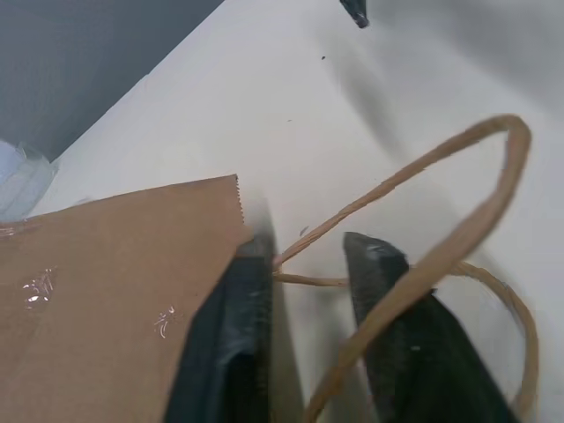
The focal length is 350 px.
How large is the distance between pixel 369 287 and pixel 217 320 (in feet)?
0.112

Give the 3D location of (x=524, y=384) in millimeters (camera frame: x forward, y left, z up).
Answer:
(92, -65, -46)

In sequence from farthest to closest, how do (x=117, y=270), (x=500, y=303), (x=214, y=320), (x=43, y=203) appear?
(x=43, y=203) > (x=117, y=270) > (x=500, y=303) > (x=214, y=320)

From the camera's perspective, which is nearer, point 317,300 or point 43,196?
point 317,300

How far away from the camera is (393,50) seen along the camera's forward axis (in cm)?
20.7

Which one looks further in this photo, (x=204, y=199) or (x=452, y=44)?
(x=452, y=44)

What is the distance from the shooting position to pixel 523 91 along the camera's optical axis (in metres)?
0.137

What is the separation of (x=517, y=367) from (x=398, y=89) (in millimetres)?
143

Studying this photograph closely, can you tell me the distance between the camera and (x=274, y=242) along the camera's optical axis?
0.591ft

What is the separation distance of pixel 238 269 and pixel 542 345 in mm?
86

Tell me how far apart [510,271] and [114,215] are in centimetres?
14.7

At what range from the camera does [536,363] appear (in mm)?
93

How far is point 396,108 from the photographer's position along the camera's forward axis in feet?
0.592

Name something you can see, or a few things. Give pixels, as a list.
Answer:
- brown paper bag (106, 290)

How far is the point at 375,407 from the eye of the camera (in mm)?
76

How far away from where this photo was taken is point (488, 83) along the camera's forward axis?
0.496 ft

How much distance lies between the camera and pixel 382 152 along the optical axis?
0.557 feet

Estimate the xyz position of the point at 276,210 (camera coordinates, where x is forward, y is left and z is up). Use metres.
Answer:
(0.196, 0.003, 0.002)
